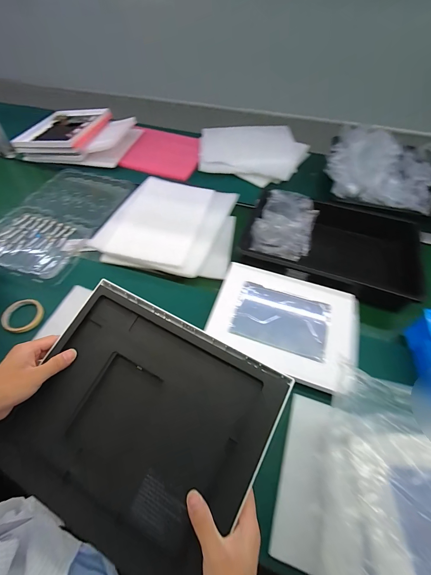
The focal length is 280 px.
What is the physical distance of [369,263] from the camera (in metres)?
0.778

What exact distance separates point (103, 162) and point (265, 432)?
104.2 cm

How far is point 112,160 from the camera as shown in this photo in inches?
39.39

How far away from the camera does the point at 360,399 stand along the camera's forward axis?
522mm

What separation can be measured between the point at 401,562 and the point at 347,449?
0.126 m

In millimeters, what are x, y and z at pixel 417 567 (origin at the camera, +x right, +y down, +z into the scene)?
(252, 351, 361)

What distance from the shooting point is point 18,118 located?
4.422ft

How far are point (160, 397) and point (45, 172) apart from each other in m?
1.074

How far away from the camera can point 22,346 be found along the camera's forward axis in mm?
337

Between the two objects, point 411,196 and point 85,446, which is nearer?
point 85,446

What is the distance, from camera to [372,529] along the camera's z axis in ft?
1.239

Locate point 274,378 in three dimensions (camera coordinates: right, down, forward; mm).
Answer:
(71, 112, 345)

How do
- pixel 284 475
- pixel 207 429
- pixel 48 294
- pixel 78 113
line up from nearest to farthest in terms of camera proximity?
pixel 207 429 → pixel 284 475 → pixel 48 294 → pixel 78 113

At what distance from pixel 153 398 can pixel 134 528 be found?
5.01 inches

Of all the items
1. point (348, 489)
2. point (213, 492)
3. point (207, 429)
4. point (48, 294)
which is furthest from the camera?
point (48, 294)

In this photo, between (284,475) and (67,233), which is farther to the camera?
(67,233)

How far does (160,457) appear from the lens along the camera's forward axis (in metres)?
0.312

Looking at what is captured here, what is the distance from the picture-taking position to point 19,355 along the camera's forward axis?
0.331 metres

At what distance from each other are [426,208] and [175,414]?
33.83 inches

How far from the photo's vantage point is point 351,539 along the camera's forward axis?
0.377 meters

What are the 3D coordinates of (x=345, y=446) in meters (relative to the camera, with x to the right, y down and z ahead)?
(0.199, 0.245, 0.438)

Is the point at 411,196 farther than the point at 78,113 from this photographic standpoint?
No

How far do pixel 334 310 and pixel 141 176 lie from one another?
30.69 inches
